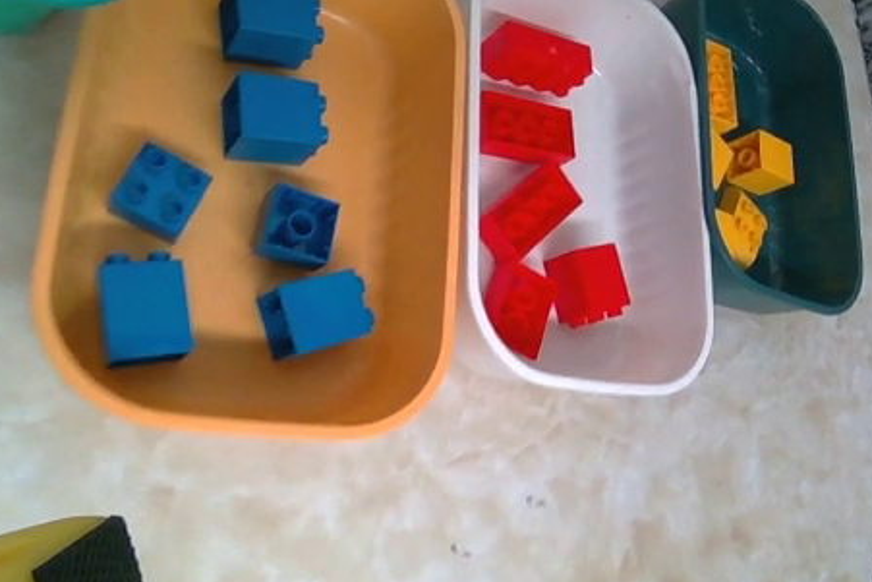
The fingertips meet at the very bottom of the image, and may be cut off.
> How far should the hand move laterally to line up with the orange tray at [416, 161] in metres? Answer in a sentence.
In the left-right direction, the orange tray at [416, 161] is displaced from the claw by 0.046 m left.
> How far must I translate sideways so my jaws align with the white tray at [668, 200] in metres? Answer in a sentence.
To line the gripper up with the white tray at [668, 200], it needs to move 0.101 m right.
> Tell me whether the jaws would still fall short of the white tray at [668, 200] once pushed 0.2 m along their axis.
yes
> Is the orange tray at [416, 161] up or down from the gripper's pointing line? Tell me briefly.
The gripper should go down.
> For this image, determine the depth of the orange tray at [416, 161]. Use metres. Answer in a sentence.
The estimated depth of the orange tray at [416, 161] from the camera is 0.390 m.
